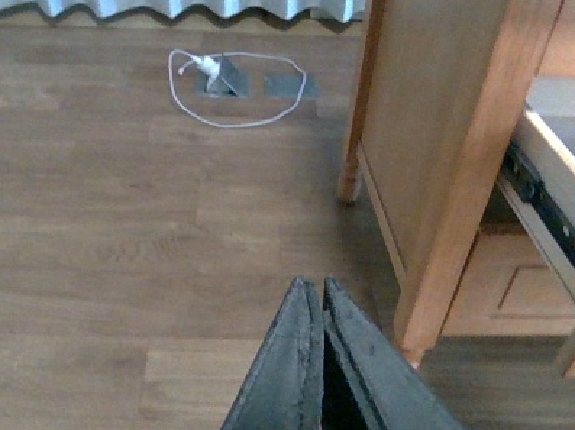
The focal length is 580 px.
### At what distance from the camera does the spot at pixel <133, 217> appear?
0.92 m

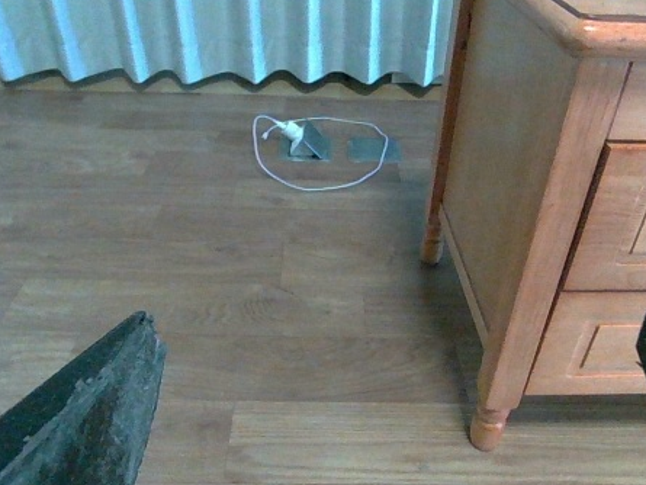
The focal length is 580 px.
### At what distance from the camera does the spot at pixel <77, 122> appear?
1.39 m

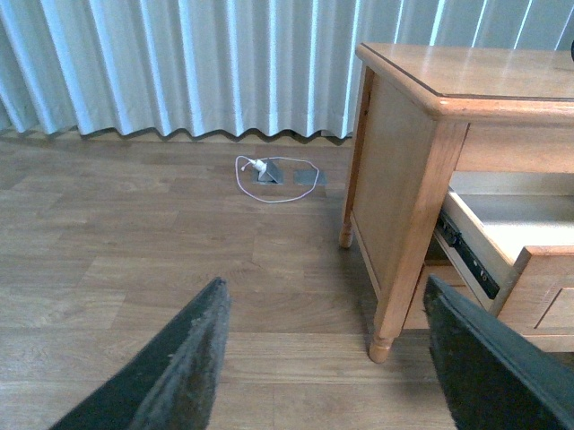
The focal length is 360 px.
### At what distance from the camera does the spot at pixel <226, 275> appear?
0.89 m

